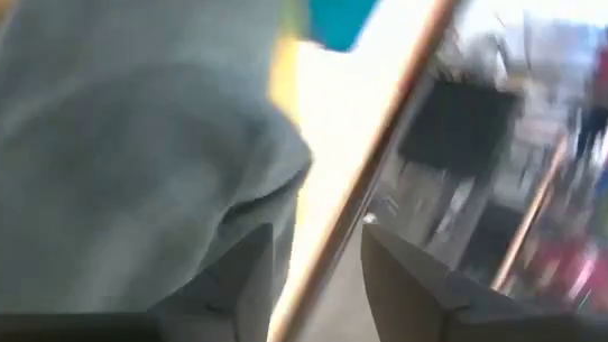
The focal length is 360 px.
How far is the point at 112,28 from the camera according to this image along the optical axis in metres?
0.149

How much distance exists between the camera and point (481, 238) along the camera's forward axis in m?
2.672

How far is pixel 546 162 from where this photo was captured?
253.8 centimetres

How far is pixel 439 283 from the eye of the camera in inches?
2.76

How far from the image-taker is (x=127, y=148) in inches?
5.90

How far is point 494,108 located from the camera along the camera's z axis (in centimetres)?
231.2

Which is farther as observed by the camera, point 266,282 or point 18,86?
point 18,86

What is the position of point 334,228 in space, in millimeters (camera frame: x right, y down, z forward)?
(39, 73, 466)

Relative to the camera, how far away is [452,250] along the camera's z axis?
2.745 metres

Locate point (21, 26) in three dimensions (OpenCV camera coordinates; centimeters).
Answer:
(-11.2, -5.8, 13.9)

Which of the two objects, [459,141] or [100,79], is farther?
[459,141]

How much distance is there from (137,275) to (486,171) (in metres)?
2.455

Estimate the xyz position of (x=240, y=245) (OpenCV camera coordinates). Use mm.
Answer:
(-15, 18, 85)

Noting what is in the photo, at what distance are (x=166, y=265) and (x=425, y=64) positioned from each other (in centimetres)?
44.0

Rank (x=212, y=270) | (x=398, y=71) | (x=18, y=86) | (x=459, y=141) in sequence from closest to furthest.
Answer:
(x=212, y=270), (x=18, y=86), (x=398, y=71), (x=459, y=141)

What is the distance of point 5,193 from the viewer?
139mm

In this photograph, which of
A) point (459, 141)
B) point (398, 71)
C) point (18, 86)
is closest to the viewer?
point (18, 86)

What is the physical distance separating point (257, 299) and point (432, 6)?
19.18 inches

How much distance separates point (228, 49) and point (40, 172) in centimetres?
9.6

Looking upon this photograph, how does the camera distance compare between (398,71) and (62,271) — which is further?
(398,71)

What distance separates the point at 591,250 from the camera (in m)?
2.385

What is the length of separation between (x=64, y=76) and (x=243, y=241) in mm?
117

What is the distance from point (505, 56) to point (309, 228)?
10.106 feet
